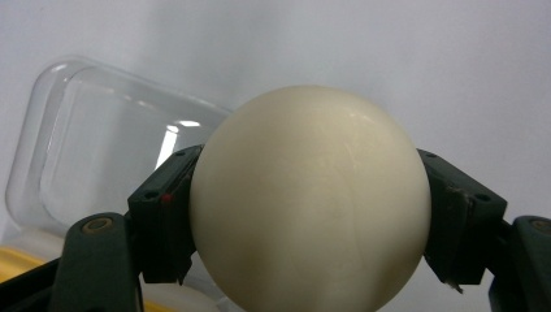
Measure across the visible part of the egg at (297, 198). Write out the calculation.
Actual size ~ 6.5 cm
Endpoints: (190, 198), (429, 198)
Size in the image = 429 - 190 = 239 px
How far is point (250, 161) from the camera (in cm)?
7.0
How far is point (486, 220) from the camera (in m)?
0.066
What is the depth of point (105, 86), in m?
0.155
